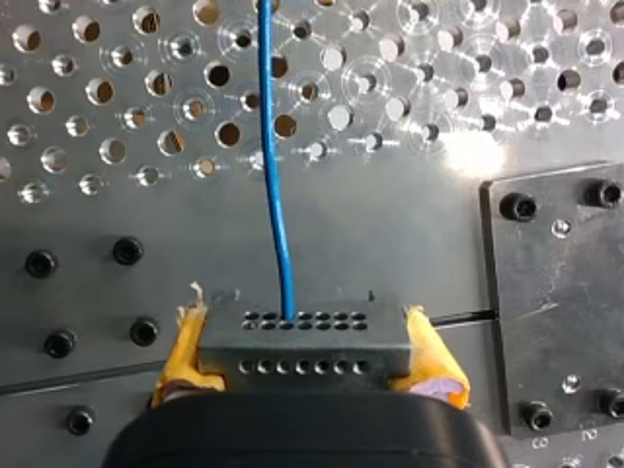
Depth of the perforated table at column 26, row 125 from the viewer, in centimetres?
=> 19.9 cm
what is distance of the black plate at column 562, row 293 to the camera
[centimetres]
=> 21.9 cm
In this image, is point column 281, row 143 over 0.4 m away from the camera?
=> no
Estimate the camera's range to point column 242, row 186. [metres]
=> 0.208 m
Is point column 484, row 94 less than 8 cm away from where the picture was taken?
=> no
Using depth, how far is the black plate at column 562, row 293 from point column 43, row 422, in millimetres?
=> 199 mm
